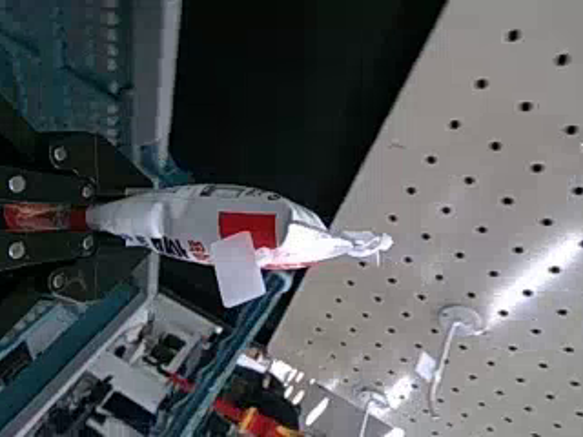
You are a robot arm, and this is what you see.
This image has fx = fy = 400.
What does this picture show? A gripper holds a white and red package in front of a pale pegboard-like panel with white hooks.
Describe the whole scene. A dark gripper at the left edge is holding a white package with red patches and dark printing. On the right is a pale panel full of small holes, with white hooks sticking out of it. Teal bars and a cluttered area with some red and yellow items can be seen toward the bottom.
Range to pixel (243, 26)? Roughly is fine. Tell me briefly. Depth: 28 cm.
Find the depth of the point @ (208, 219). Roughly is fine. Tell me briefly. Looks like 12 cm.
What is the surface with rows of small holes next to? A black area
